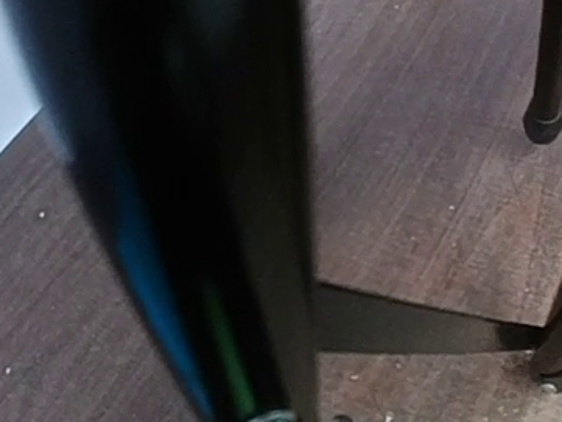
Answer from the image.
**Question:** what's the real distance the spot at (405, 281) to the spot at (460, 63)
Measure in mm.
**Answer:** About 148 millimetres.

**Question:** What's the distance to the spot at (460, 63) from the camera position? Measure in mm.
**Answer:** I'd say 295 millimetres.

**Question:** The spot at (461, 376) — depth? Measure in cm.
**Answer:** Around 19.1 centimetres.

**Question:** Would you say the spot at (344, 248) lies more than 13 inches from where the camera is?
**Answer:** No.

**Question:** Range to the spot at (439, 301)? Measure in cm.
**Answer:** It's 21.3 centimetres away.

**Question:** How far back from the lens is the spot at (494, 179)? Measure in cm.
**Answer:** Roughly 23.8 centimetres.

